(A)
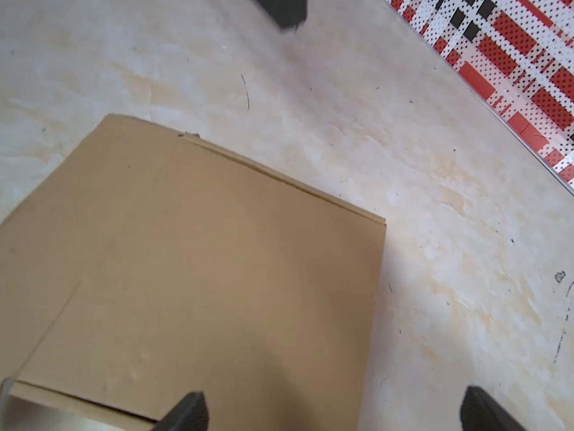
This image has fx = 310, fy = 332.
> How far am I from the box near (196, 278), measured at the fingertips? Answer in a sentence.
The gap between the jaw tips and the box near (196, 278) is about 105 mm.
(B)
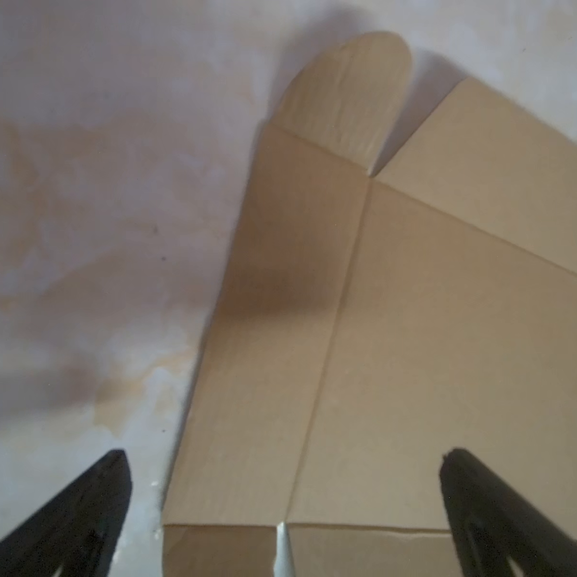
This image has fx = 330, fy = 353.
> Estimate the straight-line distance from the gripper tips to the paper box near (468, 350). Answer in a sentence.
From the fingertips, the distance to the paper box near (468, 350) comes to 119 mm.
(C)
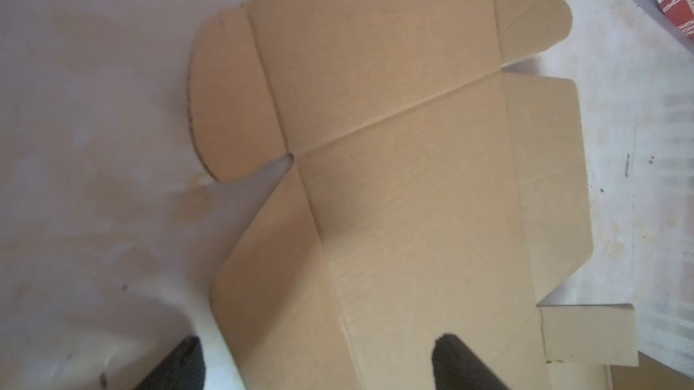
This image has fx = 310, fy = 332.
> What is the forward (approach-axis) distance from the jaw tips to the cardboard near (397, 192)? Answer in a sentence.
To be level with the cardboard near (397, 192), the gripper must still advance 58 mm.
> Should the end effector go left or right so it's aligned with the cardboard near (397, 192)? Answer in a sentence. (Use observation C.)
The cardboard near (397, 192) lies to the gripper's right.
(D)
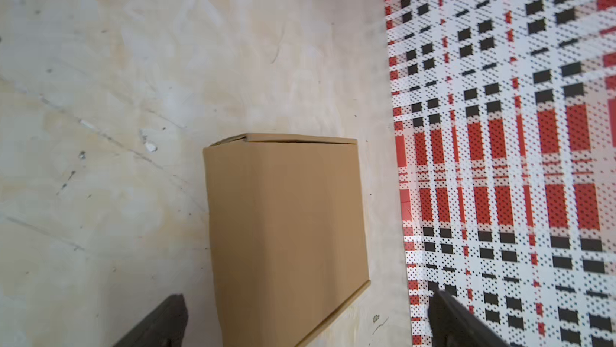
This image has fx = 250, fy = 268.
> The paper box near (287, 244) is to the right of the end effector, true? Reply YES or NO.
NO
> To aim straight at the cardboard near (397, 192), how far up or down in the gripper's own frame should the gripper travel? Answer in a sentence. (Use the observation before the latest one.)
From the hand camera's perspective, the cardboard near (397, 192) is offset from the gripper centerline by 21 mm up.
